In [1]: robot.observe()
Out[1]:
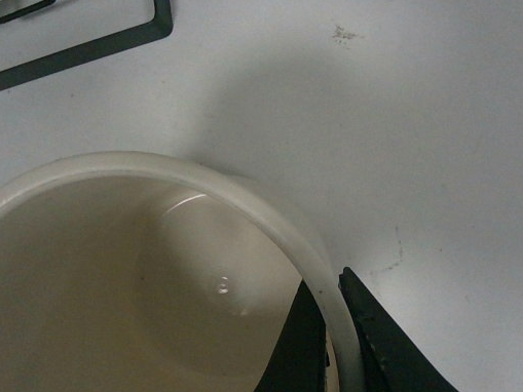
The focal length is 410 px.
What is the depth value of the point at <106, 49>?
Approx. 0.199 m.
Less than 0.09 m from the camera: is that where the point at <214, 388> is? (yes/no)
No.
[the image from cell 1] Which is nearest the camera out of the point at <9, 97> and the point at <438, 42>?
The point at <438, 42>.
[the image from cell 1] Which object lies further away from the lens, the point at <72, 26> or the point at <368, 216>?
The point at <72, 26>.
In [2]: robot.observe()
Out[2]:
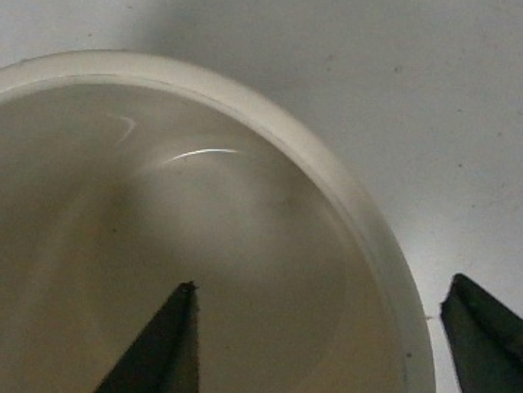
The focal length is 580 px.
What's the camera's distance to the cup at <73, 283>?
Approx. 0.154 m.
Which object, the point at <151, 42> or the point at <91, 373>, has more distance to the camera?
The point at <151, 42>.
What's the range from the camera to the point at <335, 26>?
Approx. 0.161 m.
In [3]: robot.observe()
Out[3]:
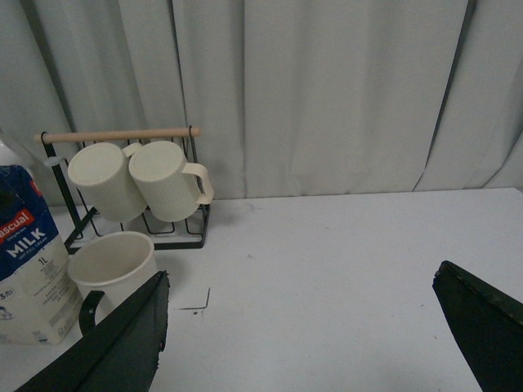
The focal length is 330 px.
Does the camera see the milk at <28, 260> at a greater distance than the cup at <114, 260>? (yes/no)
No.
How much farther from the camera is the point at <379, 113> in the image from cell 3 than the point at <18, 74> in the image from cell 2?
0.458 m.
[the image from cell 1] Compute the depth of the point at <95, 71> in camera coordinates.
Approx. 0.205 m.
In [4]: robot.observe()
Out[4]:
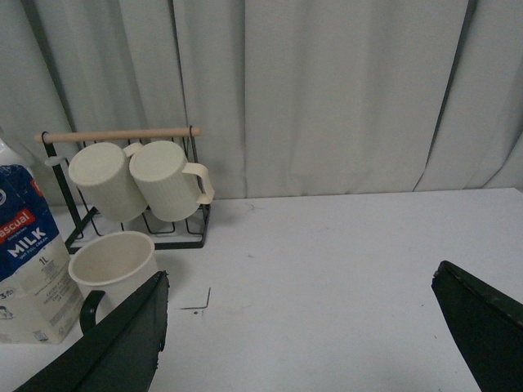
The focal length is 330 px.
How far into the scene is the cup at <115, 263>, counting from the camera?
Approx. 0.428 m.
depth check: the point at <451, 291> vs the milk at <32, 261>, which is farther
The milk at <32, 261>.
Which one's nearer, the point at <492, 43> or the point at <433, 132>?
The point at <492, 43>.
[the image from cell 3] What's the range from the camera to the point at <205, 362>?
Approx. 0.355 m.
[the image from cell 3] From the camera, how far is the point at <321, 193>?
Approx. 0.650 m.
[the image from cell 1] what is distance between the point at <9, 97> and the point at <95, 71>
Approx. 0.053 m.
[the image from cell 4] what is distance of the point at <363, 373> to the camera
Approx. 0.339 m.
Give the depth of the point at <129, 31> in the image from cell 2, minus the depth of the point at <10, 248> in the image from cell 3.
-0.144 m.
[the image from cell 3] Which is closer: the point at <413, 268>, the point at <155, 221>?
The point at <413, 268>.
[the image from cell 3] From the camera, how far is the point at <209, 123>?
Approx. 0.540 m.
